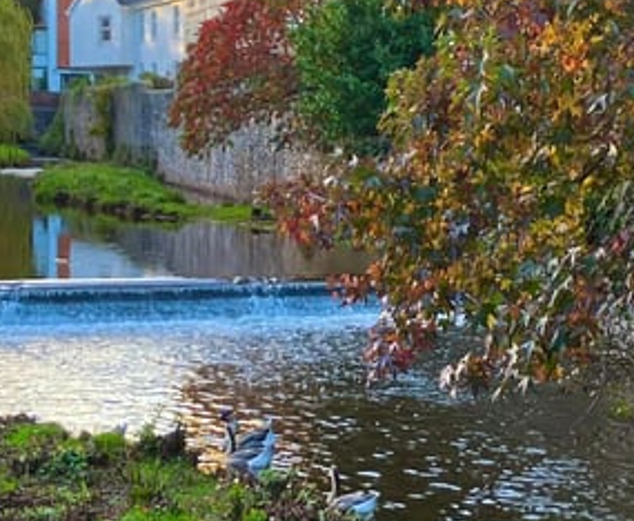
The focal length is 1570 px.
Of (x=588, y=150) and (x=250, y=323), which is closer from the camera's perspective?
(x=588, y=150)

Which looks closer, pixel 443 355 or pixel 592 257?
pixel 592 257

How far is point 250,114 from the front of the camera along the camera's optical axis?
3972cm

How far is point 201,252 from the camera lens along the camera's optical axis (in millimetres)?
35099

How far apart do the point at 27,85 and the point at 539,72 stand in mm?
40519

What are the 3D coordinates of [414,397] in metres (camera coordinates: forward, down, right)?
(18.59, 1.61, 1.16)

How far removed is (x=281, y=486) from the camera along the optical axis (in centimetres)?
1313

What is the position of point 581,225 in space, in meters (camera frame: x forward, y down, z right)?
(8.85, -0.19, 1.50)

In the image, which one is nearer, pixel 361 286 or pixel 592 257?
pixel 592 257

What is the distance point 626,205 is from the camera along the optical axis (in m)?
8.29

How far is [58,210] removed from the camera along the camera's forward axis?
4596 centimetres

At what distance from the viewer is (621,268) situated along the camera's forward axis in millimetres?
8115

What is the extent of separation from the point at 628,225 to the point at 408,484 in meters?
7.16

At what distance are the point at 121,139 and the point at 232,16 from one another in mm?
20394

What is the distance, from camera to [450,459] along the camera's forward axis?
15.6 m

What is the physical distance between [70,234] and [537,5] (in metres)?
31.5

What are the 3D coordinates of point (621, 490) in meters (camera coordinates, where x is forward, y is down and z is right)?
(14.38, 2.12, 2.80)

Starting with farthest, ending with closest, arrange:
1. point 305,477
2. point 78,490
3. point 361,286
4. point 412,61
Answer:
point 412,61
point 305,477
point 78,490
point 361,286

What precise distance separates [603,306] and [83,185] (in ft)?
133

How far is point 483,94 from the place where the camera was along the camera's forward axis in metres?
8.57

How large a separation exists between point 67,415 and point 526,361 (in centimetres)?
1060

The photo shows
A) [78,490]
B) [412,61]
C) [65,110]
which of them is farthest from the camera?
[65,110]

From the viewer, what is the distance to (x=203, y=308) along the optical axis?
1016 inches
